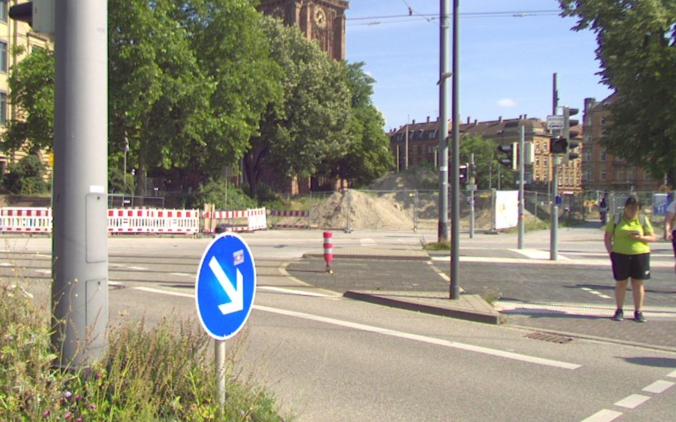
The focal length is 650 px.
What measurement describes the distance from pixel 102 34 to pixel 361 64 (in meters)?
77.4

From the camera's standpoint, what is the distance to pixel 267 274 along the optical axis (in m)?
13.1

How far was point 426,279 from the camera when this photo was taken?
13.1 meters

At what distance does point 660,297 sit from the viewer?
11552 millimetres

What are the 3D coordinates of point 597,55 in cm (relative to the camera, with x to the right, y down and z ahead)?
(1827, -1093, 5047)

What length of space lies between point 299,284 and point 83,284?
377 cm

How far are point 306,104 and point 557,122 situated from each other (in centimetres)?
3395

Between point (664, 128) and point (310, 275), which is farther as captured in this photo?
point (664, 128)

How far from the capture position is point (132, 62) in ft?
118

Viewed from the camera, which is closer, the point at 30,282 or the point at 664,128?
the point at 30,282

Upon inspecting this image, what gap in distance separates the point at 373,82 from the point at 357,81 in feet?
14.5

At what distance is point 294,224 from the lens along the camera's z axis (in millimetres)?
39013

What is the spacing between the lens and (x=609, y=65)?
4246cm

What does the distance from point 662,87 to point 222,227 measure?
4318 centimetres

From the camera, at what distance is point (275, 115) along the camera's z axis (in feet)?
168

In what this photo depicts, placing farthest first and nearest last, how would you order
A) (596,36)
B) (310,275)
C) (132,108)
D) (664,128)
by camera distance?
(596,36)
(664,128)
(132,108)
(310,275)

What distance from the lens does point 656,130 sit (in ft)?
149

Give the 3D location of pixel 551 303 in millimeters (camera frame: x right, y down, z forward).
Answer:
(2952, 1267, 10040)

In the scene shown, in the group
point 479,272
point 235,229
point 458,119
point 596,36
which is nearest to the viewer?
point 235,229

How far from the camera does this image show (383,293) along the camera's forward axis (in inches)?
400

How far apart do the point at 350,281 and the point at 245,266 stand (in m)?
3.24

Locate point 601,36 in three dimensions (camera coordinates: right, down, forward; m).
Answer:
(17.12, -11.36, 46.66)

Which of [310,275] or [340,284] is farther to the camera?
[310,275]
